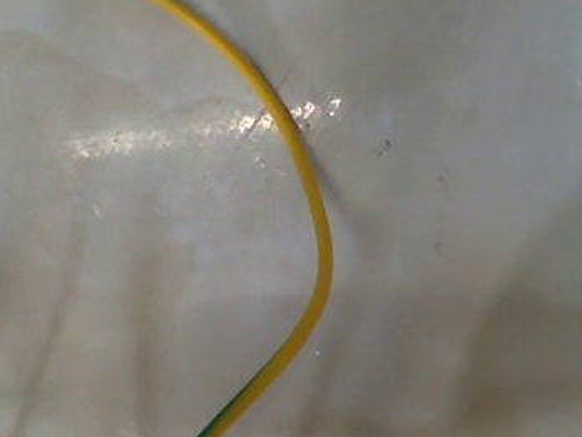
Give me the range from the camera to the surface at (19, 334). Answer in centimetres.
Answer:
10.8
For this image, determine the depth of the surface at (76, 118). Answer in centimetres.
Answer:
9.7
Camera distance of the surface at (39, 99)? Answer in centimetres.
Answer:
9.7
Estimate the camera's range to the surface at (564, 107). Answer in centimetres.
Answer:
8.1
